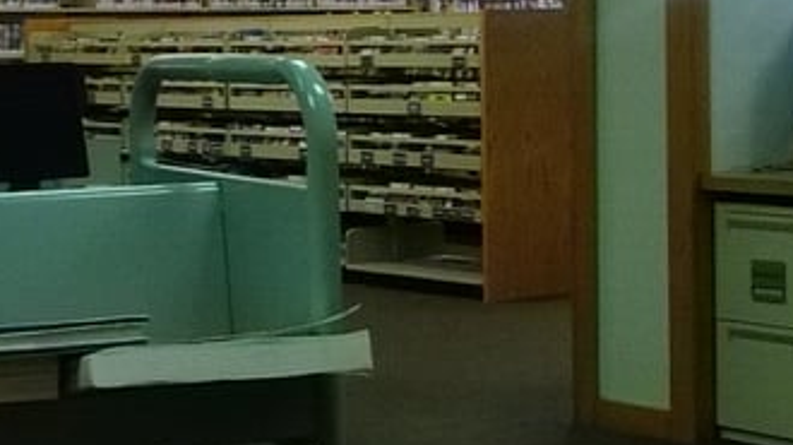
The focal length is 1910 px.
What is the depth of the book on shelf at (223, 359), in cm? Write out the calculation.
Endpoints: (77, 373), (373, 352)
Physical span ≈ 35.0 cm
Span in pixels = √((373 − 77)² + (373 − 352)²) = 297 px
Distance from the camera = focal length × physical span ÷ span in pixels = 1910 × 35.0 ÷ 297 = 225.1 cm
